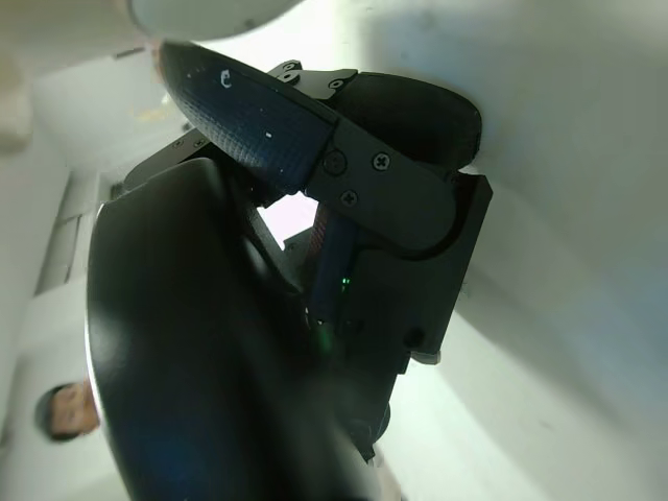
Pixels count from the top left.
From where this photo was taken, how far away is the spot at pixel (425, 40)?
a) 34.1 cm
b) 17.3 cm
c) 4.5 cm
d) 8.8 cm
d
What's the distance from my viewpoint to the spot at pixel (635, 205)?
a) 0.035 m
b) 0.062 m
b
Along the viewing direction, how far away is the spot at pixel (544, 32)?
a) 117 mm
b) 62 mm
b
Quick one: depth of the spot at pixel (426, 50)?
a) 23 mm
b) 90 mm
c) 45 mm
b
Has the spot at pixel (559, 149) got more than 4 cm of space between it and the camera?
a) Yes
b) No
a
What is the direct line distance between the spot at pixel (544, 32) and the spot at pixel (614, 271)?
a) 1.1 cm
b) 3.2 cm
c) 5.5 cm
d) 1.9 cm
c
